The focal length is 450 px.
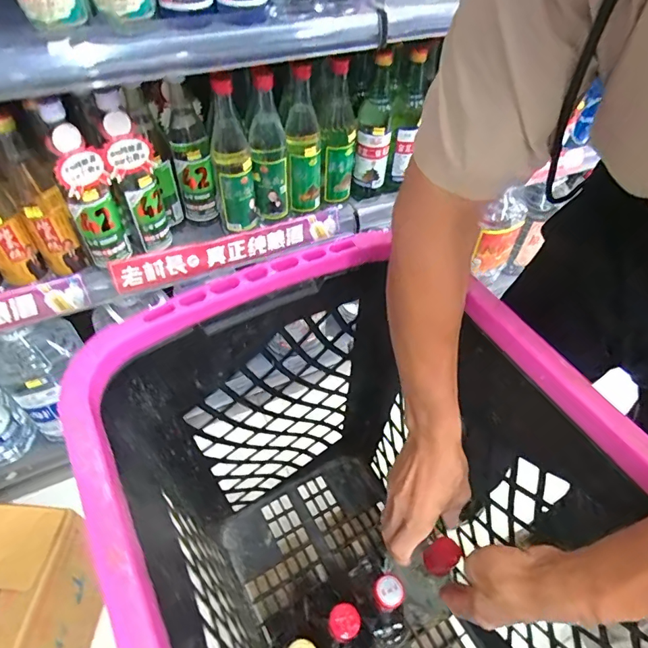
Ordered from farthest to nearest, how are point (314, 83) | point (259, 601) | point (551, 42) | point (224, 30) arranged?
1. point (314, 83)
2. point (259, 601)
3. point (224, 30)
4. point (551, 42)

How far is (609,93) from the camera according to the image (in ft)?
0.863

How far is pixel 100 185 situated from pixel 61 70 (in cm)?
16.6

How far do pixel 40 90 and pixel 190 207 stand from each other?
30.9cm

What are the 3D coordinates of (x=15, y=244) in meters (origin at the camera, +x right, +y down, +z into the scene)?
(-0.445, -0.115, 0.651)

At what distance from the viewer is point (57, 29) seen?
0.485m

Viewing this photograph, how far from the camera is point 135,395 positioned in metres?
0.422

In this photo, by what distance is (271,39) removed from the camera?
1.934 ft

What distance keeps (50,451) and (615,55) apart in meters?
1.066

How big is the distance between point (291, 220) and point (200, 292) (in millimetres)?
442

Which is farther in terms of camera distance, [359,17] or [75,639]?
[75,639]

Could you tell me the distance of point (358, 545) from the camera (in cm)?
71.1

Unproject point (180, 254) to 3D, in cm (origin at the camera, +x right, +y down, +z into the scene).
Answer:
(-24.5, -11.9, 77.0)

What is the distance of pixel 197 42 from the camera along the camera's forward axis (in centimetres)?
55.0

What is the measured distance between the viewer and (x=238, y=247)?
0.802 meters

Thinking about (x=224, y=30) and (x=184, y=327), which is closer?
(x=184, y=327)

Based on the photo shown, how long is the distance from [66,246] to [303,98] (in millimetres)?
428

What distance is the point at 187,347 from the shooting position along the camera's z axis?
43.0 centimetres

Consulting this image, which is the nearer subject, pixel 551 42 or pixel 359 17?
pixel 551 42

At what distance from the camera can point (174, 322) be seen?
405 mm

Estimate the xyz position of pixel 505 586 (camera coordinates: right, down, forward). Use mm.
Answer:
(136, 197, 339)

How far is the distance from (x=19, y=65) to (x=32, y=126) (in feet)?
0.418

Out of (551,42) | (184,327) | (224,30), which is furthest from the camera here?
(224,30)
